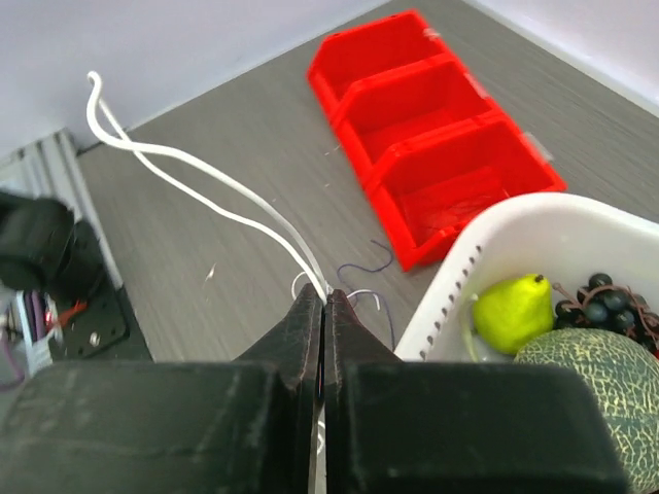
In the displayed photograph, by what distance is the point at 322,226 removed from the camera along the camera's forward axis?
19.84 inches

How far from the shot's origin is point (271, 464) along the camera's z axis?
4.3 centimetres

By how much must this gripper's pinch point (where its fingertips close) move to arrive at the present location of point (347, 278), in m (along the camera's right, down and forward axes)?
(0.022, 0.019, 0.316)

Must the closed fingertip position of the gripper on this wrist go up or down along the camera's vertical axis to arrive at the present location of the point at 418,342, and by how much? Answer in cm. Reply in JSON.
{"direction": "down", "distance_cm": 4.7}

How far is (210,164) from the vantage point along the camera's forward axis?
1.902 feet

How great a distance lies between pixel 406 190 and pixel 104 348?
39.8 centimetres

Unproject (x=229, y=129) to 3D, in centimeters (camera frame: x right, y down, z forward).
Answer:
(-15.5, -17.8, 61.0)

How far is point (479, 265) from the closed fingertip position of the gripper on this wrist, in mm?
203

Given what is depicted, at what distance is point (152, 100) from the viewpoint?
701mm

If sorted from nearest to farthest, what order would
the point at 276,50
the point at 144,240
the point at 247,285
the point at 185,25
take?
the point at 247,285, the point at 144,240, the point at 185,25, the point at 276,50

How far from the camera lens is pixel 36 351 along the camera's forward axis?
463 mm

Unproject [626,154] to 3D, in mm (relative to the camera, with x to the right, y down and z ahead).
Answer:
(375, -117, 506)

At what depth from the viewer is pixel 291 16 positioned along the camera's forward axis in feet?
2.373

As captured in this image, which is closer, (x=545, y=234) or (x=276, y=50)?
(x=545, y=234)

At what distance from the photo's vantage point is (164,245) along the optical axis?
1.704 feet

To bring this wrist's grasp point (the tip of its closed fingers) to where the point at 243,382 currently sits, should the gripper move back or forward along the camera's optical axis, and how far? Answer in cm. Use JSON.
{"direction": "back", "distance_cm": 11.6}

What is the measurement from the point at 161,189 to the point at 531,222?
473mm

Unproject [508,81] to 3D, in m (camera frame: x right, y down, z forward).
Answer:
(0.264, -0.246, 0.596)

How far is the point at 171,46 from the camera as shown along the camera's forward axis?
2.141 ft

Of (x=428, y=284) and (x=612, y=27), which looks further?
(x=612, y=27)

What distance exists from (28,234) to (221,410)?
0.447 metres

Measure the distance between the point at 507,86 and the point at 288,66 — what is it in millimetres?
345

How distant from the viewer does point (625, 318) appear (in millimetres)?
334

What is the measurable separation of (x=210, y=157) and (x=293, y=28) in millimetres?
334

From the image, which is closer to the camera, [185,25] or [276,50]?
[185,25]

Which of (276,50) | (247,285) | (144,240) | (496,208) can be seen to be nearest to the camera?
(496,208)

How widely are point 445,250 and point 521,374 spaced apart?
1.345 feet
